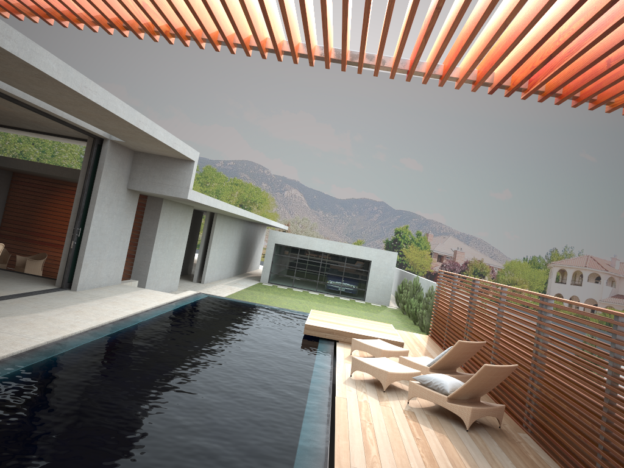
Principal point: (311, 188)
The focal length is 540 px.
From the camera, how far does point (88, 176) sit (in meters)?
11.3

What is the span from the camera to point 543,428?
21.0 feet

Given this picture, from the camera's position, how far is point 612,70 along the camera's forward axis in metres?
2.90

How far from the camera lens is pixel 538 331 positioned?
704cm

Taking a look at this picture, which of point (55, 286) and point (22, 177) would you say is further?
point (22, 177)

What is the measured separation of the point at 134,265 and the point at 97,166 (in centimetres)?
471

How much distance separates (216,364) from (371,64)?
5335mm

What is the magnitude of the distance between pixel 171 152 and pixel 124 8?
8.80 metres

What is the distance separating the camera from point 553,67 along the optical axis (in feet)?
10.1

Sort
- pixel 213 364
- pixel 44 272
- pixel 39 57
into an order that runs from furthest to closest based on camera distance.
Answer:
pixel 44 272 → pixel 213 364 → pixel 39 57

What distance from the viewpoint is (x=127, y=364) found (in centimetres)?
669

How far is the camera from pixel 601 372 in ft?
17.2

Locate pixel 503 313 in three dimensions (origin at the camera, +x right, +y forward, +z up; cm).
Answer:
(300, 842, -195)

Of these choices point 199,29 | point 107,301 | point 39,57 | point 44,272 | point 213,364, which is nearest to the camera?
point 199,29

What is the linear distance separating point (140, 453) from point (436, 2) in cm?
398

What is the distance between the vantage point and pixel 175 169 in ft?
42.2

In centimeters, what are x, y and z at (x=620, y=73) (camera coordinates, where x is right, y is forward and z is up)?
(171, 299, 64)

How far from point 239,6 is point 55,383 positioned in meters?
4.46

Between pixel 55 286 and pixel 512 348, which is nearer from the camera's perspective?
pixel 512 348

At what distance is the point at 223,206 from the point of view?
660 inches

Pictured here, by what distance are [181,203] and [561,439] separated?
13628 millimetres

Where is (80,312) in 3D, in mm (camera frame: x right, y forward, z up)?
(-3945, 9186, -2117)
